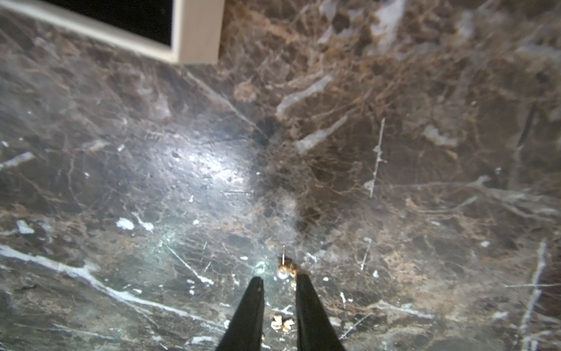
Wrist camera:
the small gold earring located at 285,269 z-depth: 12 centimetres.
